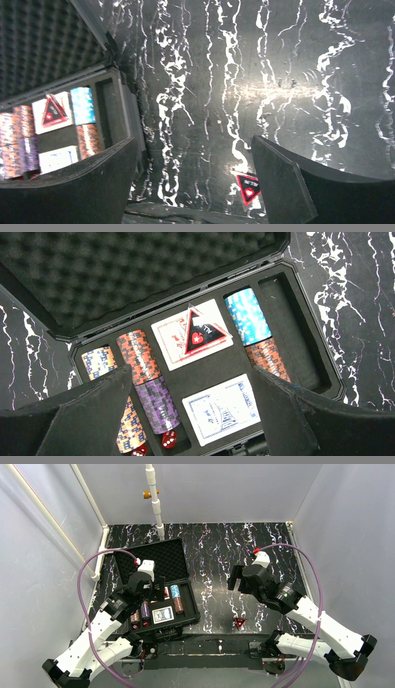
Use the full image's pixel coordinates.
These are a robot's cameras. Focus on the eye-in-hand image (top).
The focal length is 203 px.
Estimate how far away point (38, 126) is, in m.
0.41
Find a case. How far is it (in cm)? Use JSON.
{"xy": [128, 112], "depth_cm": 36.4}
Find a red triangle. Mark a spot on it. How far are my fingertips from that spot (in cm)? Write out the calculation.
Where the fingertips would meet: at (195, 139), depth ≈ 14.9 cm
Red triangle: at (248, 186), depth ≈ 34.0 cm
Ahead = object depth − fingertip depth = 34.0 − 14.9 = 19.1 cm
Right of the fingertips ≈ 8.7 cm
Down from the fingertips ≈ 10.4 cm
Total distance = √(ahead² + right² + down²) = √(19.1² + 8.7² + 10.4²) = 23.4 cm
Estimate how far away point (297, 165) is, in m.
0.09
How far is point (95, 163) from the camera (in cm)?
9.3
